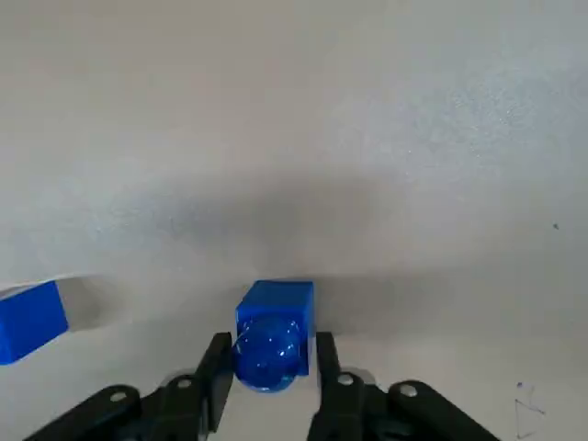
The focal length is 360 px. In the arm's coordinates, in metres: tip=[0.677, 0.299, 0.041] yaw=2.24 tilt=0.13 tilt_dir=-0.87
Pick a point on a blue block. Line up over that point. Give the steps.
Blue block: at (33, 319)
Going straight down, the gripper lands at: (275, 346)
Offset right in the picture ~ -0.122 m
Offset up in the picture ~ 0.005 m
Picture right, in the arm's axes = (cos(yaw), sin(yaw)) = (cos(2.24), sin(2.24)) = (-0.620, 0.784)
Picture up, in the arm's axes = (-sin(yaw), cos(yaw)) = (-0.784, -0.620)
Move = offset right * picture right + offset up * picture up = -0.122 * (-0.620, 0.784) + 0.005 * (-0.784, -0.620) = (0.072, -0.099) m
New position = tip + move = (0.677, 0.299) + (0.072, -0.099) = (0.749, 0.200) m
Distance to move = sqrt(0.072**2 + (-0.099)**2) = 0.122 m
Lined up before the move (within 0.02 m)? 0.122 >= 0.02, so no
